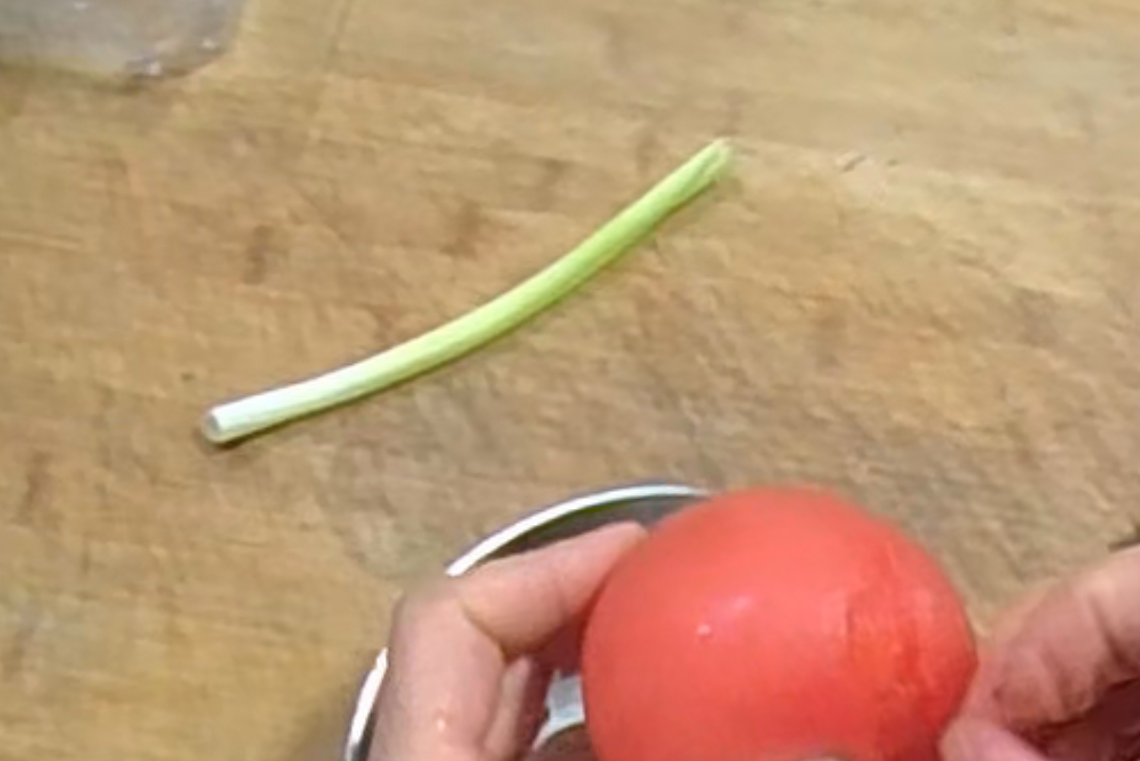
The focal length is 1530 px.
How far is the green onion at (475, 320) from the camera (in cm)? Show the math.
Edge pixels: (207, 442), (729, 167)
Physical size: about 17.8 cm
Apparent size = sqrt((729 - 207)^2 + (442 - 167)^2) = 590 px
Depth = focal length * physical size / apparent size = 1530 * 17.8 / 590 = 46.2 cm
